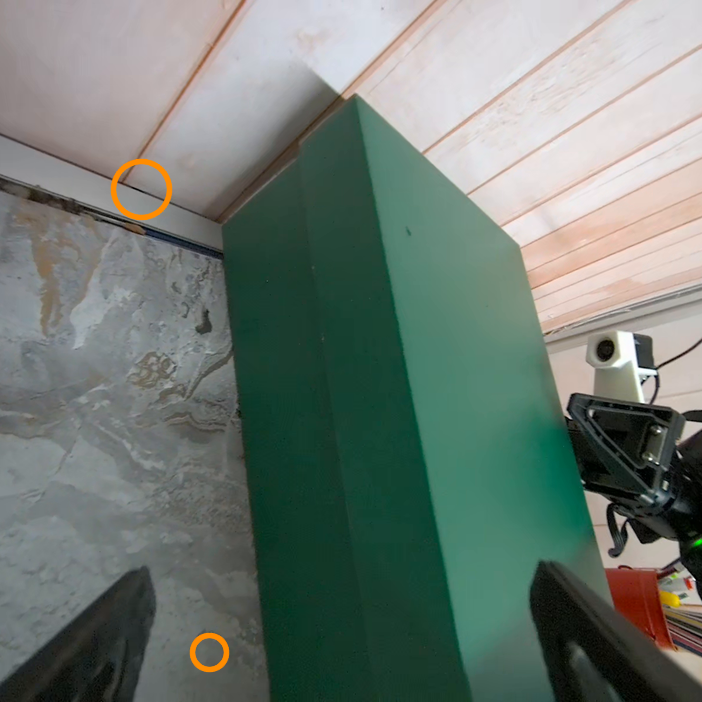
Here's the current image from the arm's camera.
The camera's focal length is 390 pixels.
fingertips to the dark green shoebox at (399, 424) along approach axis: 6.4 centimetres
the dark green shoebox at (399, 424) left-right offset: right 2.1 centimetres
